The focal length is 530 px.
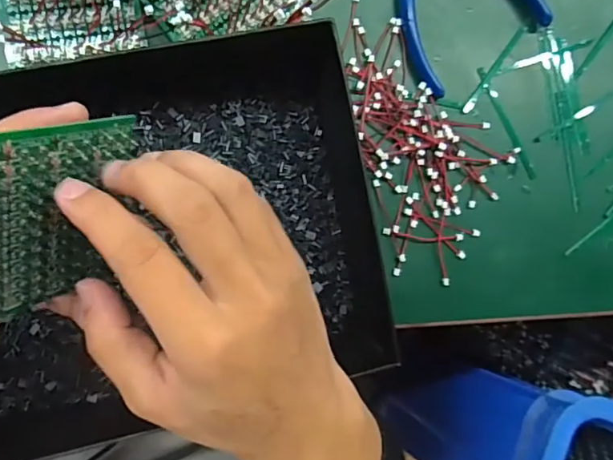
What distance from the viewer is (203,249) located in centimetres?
18.1

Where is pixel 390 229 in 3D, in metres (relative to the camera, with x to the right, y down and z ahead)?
(0.057, -0.001, 0.370)

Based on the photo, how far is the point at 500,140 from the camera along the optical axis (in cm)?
39.1

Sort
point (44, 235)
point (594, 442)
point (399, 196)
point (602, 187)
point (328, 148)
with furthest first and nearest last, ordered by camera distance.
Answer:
point (594, 442) > point (602, 187) > point (399, 196) > point (328, 148) > point (44, 235)

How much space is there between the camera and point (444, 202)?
37.9 cm

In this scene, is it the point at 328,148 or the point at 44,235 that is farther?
the point at 328,148

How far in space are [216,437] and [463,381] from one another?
0.463m

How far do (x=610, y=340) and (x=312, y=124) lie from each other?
1.736 ft

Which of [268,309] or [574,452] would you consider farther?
[574,452]

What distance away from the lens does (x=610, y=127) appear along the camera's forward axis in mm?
413

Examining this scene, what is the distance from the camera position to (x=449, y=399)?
2.032 feet

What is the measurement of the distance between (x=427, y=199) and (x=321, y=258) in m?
0.098

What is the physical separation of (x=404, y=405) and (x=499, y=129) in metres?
0.421

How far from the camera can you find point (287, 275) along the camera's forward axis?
0.208m

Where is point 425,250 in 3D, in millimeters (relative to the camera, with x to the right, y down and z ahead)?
(81, 14, 377)

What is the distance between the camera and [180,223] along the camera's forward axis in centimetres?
17.9

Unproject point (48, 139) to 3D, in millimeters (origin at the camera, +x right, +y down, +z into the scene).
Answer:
(-95, -34, 190)

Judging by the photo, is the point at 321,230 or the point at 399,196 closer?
the point at 321,230

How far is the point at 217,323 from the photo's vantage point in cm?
18.2

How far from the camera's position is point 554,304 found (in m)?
0.398

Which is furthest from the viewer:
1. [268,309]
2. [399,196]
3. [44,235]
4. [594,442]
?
[594,442]

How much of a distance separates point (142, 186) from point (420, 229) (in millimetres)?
233

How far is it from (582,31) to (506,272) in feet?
0.621
